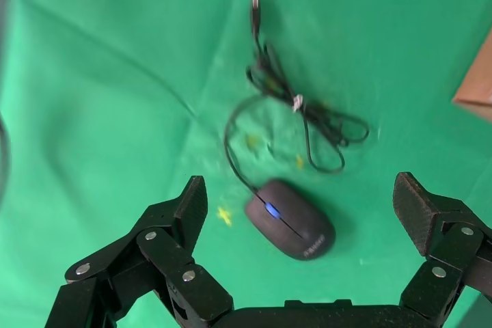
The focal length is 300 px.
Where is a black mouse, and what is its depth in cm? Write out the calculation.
Position in the image: (292, 222)
Edge pixels: (255, 194), (326, 251)
Apparent size = √((326 − 255)² + (251 − 194)²) = 91 px
Real size ≈ 10.6 cm
Distance = focal length × real size ÷ apparent size = 300 × 10.6 ÷ 91 = 34.9 cm
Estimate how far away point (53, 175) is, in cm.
30.1
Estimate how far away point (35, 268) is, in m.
0.335
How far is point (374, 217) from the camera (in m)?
0.360
